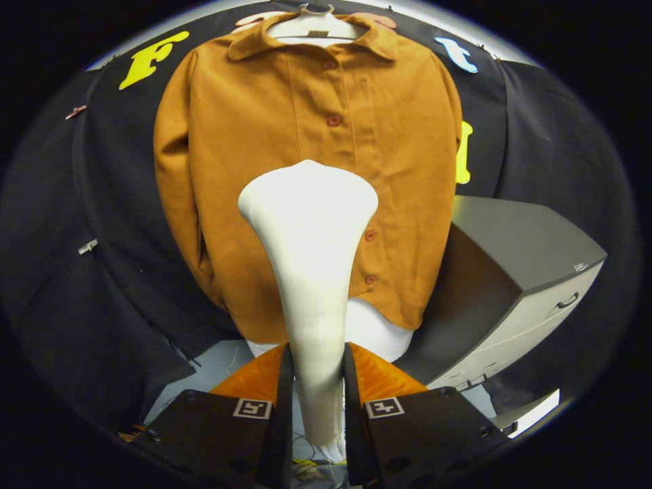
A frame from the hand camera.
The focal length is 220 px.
spatial distance the brown button-up jacket near (259, 157) to the spot at (216, 363) ... 1515mm
range to the brown button-up jacket near (259, 157) ... 237mm
the spot at (405, 349) behind the spot at (238, 144) (depth) ... 204mm
depth at the spot at (184, 211) ... 250mm
depth at the spot at (464, 332) ... 262mm
the spot at (216, 363) depth ... 1147mm
